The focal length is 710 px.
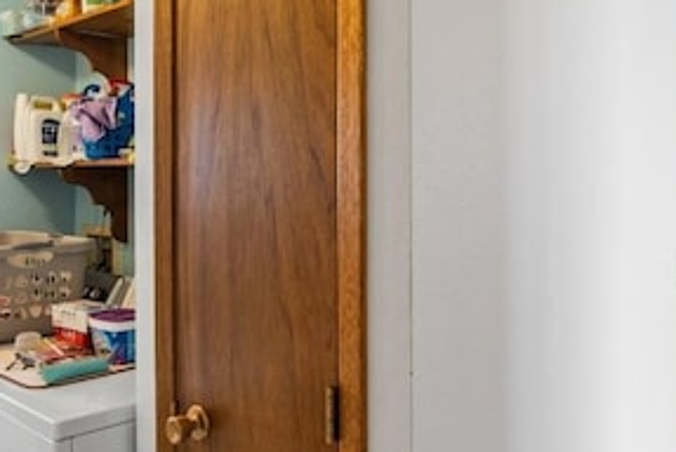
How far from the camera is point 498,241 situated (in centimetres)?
120

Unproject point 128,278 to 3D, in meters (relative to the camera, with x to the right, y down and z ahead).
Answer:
(-0.69, 0.17, 2.39)

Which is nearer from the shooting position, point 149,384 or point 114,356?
point 149,384

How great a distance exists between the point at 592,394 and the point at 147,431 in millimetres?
951

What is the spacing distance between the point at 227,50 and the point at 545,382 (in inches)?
34.0

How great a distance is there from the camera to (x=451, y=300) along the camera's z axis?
3.65 ft

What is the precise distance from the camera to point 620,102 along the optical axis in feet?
5.19

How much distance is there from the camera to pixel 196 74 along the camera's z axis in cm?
141

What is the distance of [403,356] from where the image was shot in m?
1.06

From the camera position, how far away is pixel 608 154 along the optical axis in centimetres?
153

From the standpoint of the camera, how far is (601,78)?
4.92 ft

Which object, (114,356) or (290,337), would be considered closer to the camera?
(290,337)

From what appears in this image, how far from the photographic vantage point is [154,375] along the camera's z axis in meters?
1.53

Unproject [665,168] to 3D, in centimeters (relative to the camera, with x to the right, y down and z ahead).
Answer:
(86, -15, 182)

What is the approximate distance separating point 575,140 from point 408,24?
1.80 feet

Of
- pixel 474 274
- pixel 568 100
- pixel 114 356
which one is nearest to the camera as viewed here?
pixel 474 274

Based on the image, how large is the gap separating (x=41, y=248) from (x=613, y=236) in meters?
1.72

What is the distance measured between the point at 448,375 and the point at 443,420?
0.07 m

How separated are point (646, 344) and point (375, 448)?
3.14 ft

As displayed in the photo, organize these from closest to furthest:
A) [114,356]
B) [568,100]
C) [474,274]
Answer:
[474,274], [568,100], [114,356]

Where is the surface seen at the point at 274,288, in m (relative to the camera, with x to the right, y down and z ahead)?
(-0.11, 0.11, 1.25)

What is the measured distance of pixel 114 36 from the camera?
254cm
